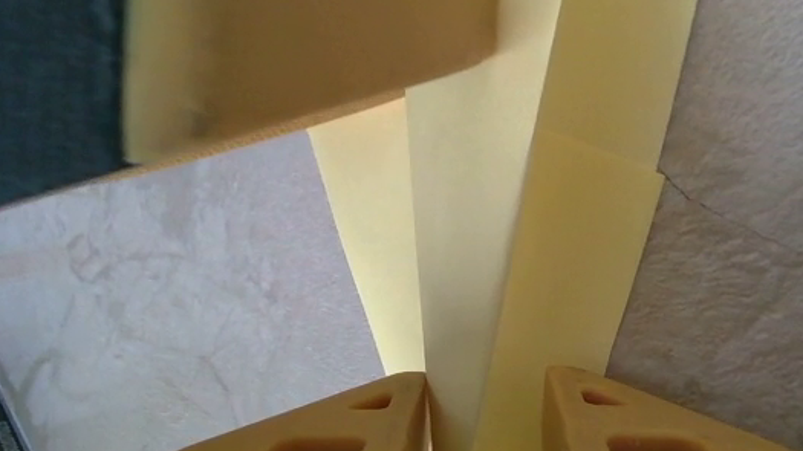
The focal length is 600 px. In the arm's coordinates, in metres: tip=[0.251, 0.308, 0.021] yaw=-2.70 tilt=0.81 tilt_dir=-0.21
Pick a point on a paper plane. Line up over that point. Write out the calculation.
Paper plane: at (503, 123)
Going straight down, the gripper lands at: (488, 396)
Gap right in the image: about 0.005 m
Gap up in the image: about 0.042 m
Image right, in the arm's axes = (cos(yaw), sin(yaw)) = (cos(-2.70), sin(-2.70)) = (-0.904, -0.427)
Image up, in the arm's axes = (-sin(yaw), cos(yaw)) = (0.427, -0.904)
Move = gap right * image right + gap up * image up = 0.005 * (-0.904, -0.427) + 0.042 * (0.427, -0.904) = (0.013, -0.040) m
Target = tip + move = (0.251, 0.308) + (0.013, -0.040) = (0.264, 0.268) m
Length of the move = sqrt(0.013^2 + (-0.040)^2) = 0.042 m
Lined up before moving (within 0.02 m)? 0.042 >= 0.02, so no
